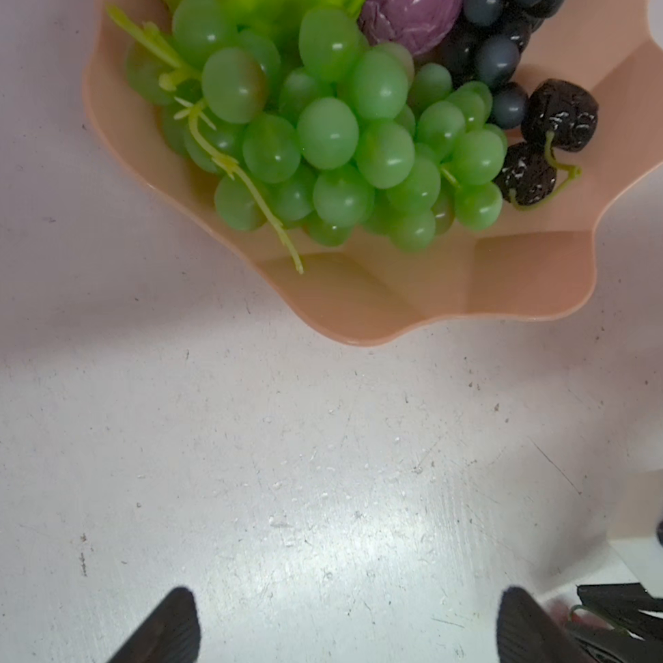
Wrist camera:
1. displacement to the bowl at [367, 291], fingertip origin, gripper axes
Answer in centimetres.
1.2 cm right, then 2.7 cm up, then 11.5 cm forward
